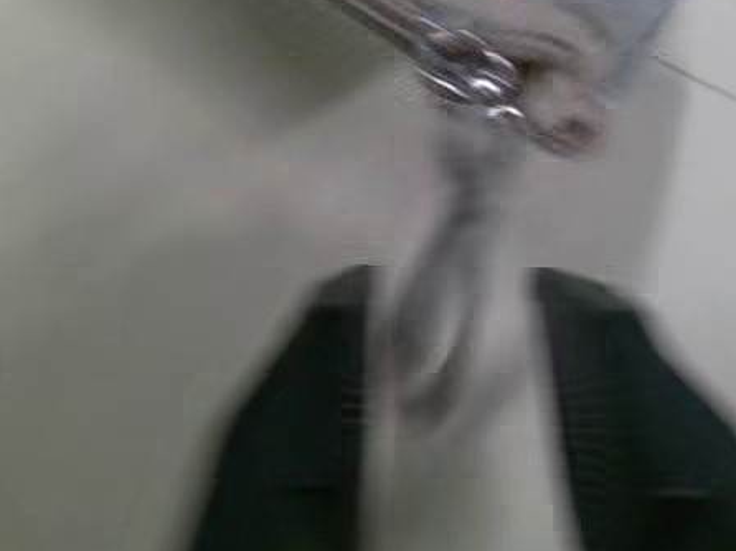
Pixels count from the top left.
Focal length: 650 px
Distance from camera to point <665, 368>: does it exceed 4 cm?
yes
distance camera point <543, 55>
approx. 9.4 cm
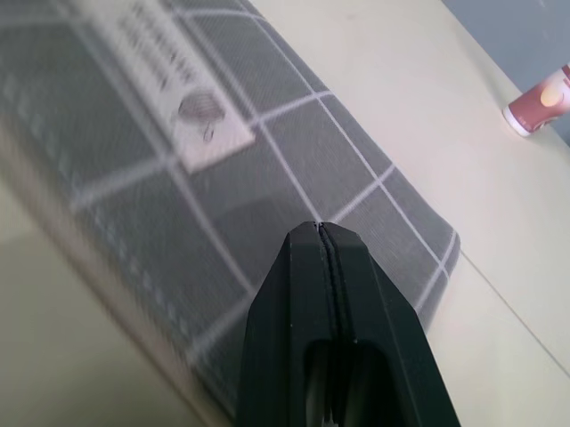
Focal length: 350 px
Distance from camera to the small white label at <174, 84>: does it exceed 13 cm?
no
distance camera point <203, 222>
approx. 8.9 cm
